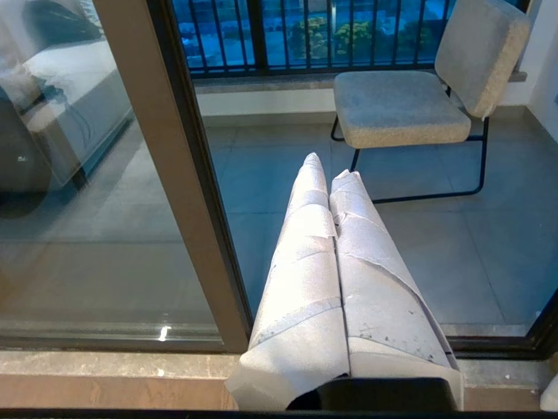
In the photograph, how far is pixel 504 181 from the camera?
1.499 m

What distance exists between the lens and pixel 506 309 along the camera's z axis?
1.115 m

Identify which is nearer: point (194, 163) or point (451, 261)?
point (194, 163)

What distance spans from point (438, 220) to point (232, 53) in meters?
1.462

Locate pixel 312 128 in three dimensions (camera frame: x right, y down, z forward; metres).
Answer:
(0.187, -0.433, 2.037)

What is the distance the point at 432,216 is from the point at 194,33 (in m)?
1.595

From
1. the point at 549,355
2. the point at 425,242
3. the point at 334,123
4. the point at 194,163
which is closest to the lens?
the point at 194,163

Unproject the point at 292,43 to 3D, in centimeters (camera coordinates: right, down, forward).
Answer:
(7.7, -90.0, 205.6)

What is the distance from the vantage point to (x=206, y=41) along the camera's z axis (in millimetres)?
2114

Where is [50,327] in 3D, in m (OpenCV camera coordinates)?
(-0.741, 0.386, 1.244)

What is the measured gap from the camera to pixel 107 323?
3.867ft

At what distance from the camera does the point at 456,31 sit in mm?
1450

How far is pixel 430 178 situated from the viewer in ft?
5.109

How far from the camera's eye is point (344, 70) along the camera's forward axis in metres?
2.070

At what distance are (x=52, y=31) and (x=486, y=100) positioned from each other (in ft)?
4.115

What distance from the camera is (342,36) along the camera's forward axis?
1989 millimetres

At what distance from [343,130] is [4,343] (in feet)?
4.623

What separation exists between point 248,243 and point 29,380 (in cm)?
84.4

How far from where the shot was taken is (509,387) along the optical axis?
0.969 m

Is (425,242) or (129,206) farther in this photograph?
(425,242)

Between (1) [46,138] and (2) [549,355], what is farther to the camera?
(2) [549,355]

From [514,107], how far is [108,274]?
1925 millimetres

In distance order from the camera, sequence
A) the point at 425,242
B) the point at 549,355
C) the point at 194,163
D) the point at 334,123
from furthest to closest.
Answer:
the point at 334,123, the point at 425,242, the point at 549,355, the point at 194,163
